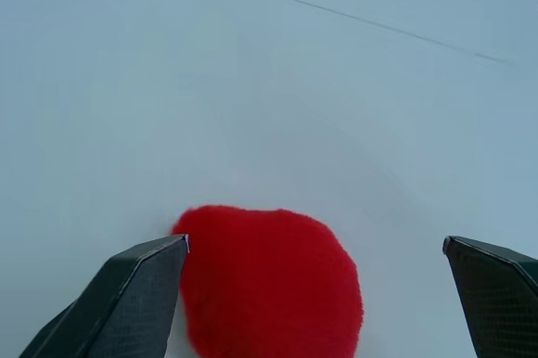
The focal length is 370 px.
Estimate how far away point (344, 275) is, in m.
0.124
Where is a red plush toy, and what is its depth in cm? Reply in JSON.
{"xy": [270, 301], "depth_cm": 11.2}
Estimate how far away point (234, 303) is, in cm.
11.0
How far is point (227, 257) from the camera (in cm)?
11.6
